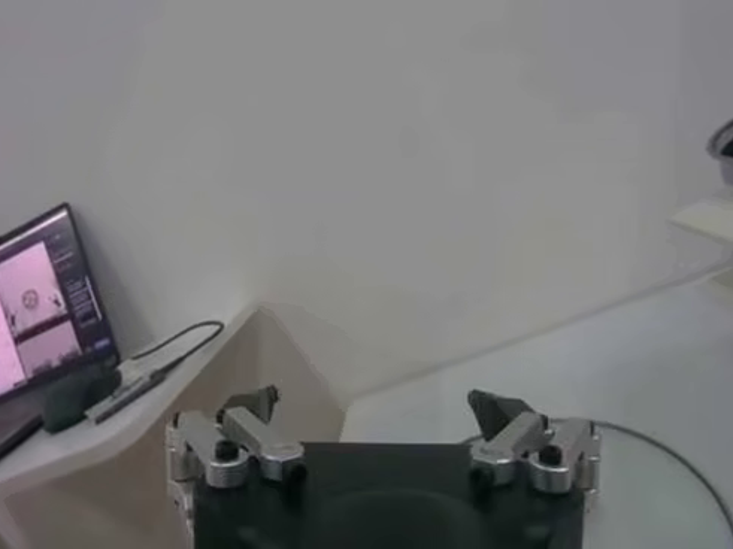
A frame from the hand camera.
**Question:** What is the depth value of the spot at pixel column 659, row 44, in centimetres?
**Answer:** Around 56.8 centimetres.

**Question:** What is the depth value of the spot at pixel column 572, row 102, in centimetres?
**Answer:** Around 59.9 centimetres.

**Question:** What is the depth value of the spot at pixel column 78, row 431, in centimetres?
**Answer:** Around 45.3 centimetres.

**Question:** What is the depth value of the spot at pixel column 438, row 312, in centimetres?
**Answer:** Around 69.5 centimetres.

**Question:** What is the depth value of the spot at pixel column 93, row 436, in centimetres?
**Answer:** Around 42.2 centimetres.

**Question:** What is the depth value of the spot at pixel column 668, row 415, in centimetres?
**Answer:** Around 44.8 centimetres.

